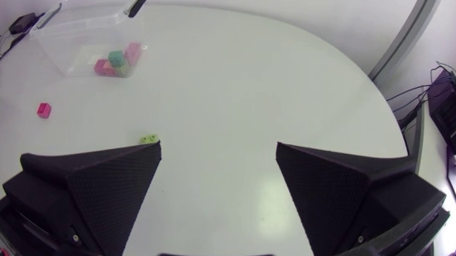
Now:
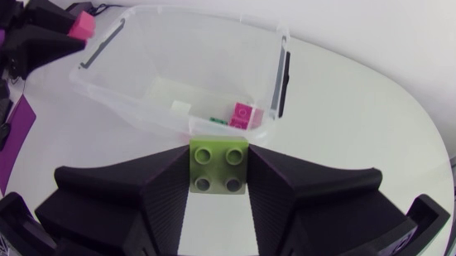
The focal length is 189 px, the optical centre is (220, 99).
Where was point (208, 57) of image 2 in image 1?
[110, 18]
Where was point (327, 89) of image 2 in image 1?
[202, 29]
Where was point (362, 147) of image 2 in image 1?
[234, 58]
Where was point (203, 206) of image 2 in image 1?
[107, 109]
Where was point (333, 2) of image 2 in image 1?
out of view
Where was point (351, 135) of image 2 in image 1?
[223, 52]
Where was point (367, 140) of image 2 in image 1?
[240, 54]
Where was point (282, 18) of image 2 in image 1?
out of view
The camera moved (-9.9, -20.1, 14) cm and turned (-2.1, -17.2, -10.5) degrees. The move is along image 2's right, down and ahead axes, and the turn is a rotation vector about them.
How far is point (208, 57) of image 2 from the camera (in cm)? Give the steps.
Match in image 1: (110, 18)
Lens distortion: too large to triangulate
Estimated depth: about 33.5 cm
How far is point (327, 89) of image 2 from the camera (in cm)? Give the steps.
Match in image 1: (202, 29)
Lens distortion: too large to triangulate
Estimated depth: about 38.4 cm
